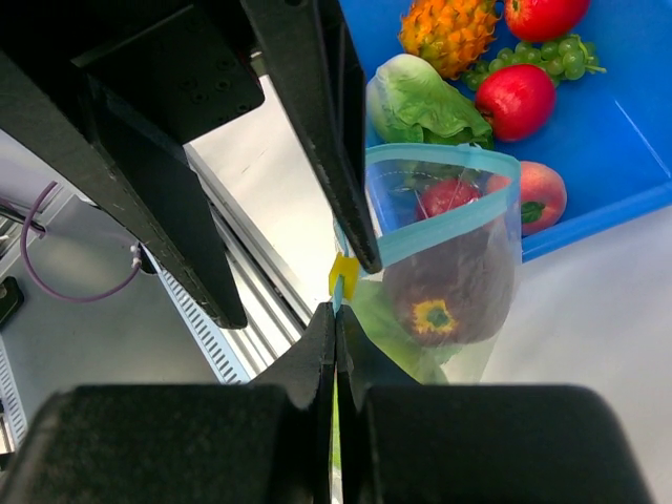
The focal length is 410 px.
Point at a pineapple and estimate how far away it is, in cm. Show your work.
Pixel: (452, 32)
Opposite edges: (400, 39), (492, 39)
Size in pixels = 492 − 400 = 92 px
True size ≈ 10.9 cm
Depth = focal length × true size / size in pixels = 410 × 10.9 / 92 = 48.6 cm
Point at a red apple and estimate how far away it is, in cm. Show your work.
Pixel: (516, 99)
Opposite edges: (499, 69), (537, 130)
Size in pixels = √((537 − 499)² + (130 − 69)²) = 72 px
True size ≈ 7.5 cm
Depth = focal length × true size / size in pixels = 410 × 7.5 / 72 = 42.7 cm
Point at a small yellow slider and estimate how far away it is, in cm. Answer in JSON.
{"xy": [343, 274], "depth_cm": 13.4}
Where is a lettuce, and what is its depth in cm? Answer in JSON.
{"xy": [420, 99], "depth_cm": 42.1}
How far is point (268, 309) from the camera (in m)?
0.55
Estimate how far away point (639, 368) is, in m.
0.38
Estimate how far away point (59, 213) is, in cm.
78.9
